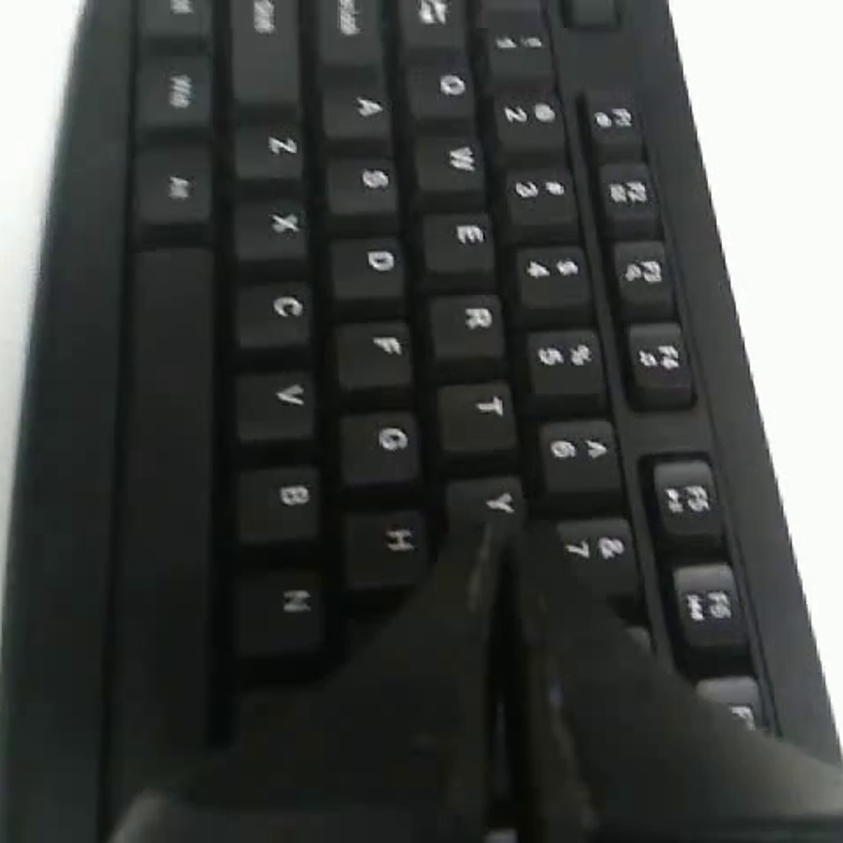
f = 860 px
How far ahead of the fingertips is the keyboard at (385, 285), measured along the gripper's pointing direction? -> 2.8in.
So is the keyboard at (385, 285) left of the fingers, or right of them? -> Left.
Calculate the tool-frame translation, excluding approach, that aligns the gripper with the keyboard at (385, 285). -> Left by 0.9in, up by 1.3in.
